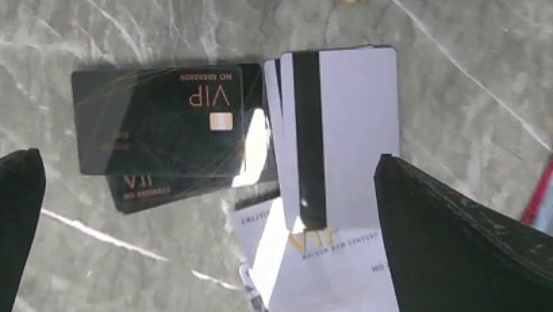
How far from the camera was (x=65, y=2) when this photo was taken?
0.278m

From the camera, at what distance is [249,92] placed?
0.918 feet

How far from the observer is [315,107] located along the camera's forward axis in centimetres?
28.1

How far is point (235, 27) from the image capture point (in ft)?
0.909

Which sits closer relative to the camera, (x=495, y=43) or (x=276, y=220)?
(x=495, y=43)

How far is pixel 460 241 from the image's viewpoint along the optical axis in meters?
0.099

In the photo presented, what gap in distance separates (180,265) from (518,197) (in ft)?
0.569

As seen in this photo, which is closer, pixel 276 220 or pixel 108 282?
pixel 276 220

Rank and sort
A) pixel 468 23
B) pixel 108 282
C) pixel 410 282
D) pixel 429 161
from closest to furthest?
pixel 410 282
pixel 468 23
pixel 429 161
pixel 108 282

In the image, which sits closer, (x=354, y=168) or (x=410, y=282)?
(x=410, y=282)

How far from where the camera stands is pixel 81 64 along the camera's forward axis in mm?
287

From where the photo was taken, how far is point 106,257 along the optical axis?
0.317m

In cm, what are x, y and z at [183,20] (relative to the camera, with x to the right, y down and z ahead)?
(-4.6, -6.6, 27.8)

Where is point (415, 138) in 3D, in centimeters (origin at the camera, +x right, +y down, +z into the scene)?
(6.6, -0.9, 28.7)

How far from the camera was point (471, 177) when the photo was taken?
0.292m

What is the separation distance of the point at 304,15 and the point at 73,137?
5.30 inches

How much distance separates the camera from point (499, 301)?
0.086m

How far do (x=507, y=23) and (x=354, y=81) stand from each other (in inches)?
2.89

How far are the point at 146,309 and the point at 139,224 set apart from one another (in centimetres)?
5.0

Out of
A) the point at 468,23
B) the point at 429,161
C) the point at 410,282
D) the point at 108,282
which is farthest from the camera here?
the point at 108,282

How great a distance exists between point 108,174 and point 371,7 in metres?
0.155

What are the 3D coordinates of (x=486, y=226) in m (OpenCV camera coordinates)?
(0.034, 0.011, 0.100)

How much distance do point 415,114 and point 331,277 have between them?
91 mm
